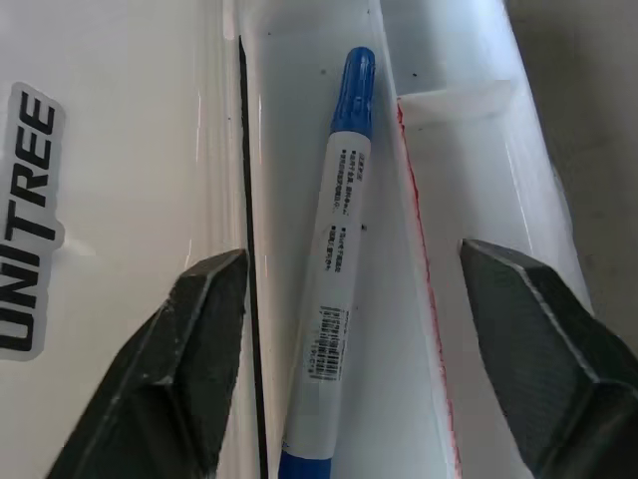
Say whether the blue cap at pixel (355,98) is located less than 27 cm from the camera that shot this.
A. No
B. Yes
B
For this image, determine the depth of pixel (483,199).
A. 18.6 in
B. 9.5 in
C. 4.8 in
C
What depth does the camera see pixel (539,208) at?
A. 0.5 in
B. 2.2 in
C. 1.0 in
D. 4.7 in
D
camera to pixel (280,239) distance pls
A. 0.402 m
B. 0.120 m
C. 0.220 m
B
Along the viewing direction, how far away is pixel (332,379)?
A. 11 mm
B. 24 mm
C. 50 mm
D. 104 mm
D
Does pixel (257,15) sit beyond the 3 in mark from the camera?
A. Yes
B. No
A
